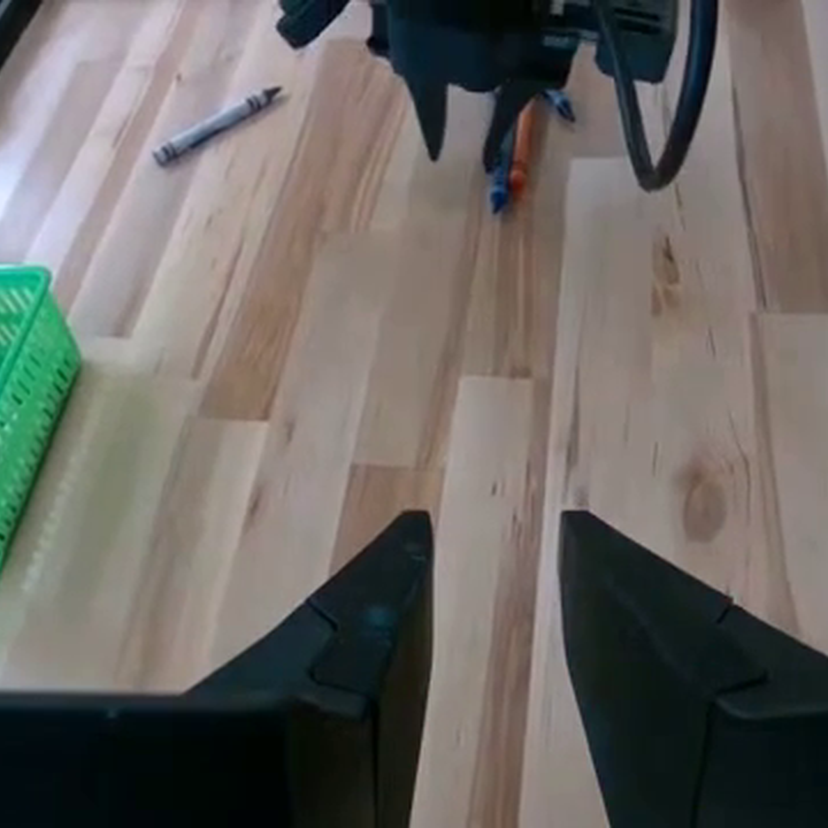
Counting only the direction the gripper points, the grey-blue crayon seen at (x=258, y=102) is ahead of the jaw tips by 41 centimeters.
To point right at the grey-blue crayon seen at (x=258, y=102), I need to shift 12 centimeters to the left and 8 centimeters up.
